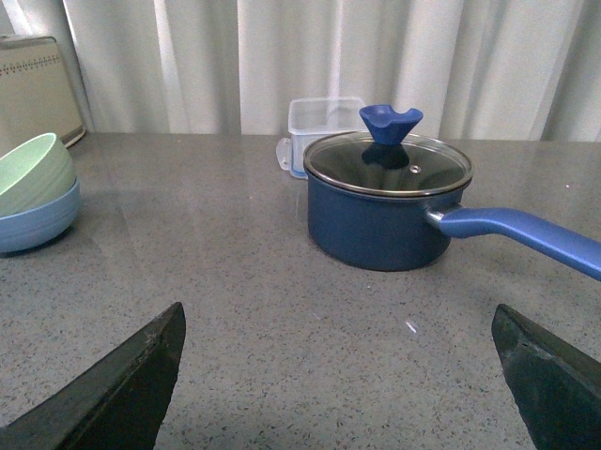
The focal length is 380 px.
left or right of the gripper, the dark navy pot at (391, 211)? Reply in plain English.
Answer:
Compared with the jaws, the dark navy pot at (391, 211) is off to the right.
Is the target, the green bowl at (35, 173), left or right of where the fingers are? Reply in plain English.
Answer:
The lateral correction needed for the green bowl at (35, 173) is to the left.
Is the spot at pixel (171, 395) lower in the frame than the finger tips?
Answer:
Yes.
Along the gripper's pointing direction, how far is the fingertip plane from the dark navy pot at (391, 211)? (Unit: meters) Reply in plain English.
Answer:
The dark navy pot at (391, 211) lies ahead of the gripper tips, along the gripper axis, by 0.208 m.
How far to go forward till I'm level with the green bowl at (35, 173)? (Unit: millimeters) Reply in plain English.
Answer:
For the fingertips to be even with the green bowl at (35, 173), the arm must advance 250 mm.
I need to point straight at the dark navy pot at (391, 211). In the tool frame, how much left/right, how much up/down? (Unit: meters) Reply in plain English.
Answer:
Aligning the claw with the dark navy pot at (391, 211) in the gripper's frame takes 0.068 m right and 0.076 m down.
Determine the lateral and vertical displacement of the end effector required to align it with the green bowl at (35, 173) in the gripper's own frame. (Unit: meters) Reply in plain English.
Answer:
In the tool frame, pointing the fingers straight at the green bowl at (35, 173) calls for a shift of 0.258 m left and 0.059 m down.
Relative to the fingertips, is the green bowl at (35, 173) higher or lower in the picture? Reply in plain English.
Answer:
The green bowl at (35, 173) is higher in the picture.
